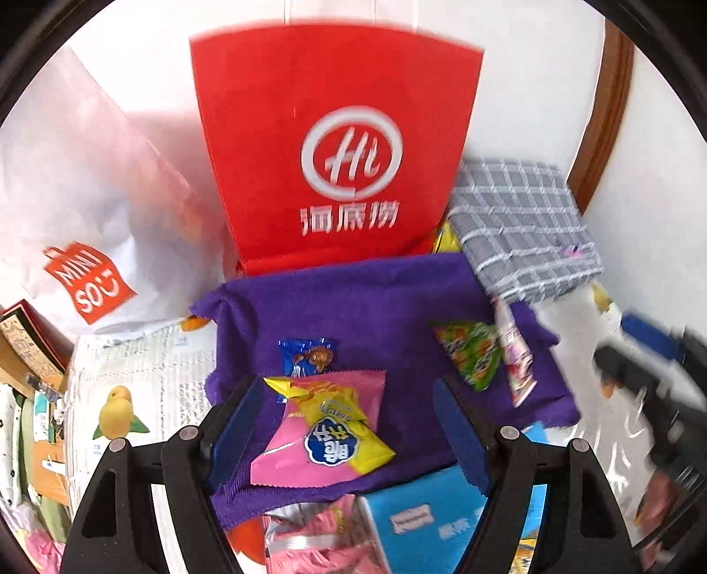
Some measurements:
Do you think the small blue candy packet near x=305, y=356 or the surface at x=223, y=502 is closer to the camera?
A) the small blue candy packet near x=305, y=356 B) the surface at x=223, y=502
B
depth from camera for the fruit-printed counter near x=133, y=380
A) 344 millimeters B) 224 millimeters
B
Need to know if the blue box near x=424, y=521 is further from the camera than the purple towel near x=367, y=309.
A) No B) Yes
A
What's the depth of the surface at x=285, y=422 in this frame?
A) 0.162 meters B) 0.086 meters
A
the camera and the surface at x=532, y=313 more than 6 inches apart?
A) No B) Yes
B
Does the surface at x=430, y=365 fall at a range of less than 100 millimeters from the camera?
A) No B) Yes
A
